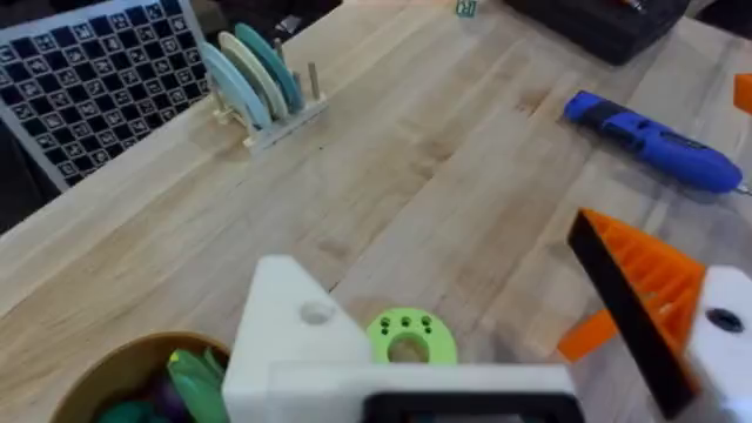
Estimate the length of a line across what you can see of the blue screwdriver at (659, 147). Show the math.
Actual size ≈ 5.4 cm
Edges: (651, 164), (670, 128)
Size in pixels = √((670 - 651)² + (164 - 128)²) = 41 px
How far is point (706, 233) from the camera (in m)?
0.499
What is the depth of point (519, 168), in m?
0.550
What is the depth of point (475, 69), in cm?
67.1
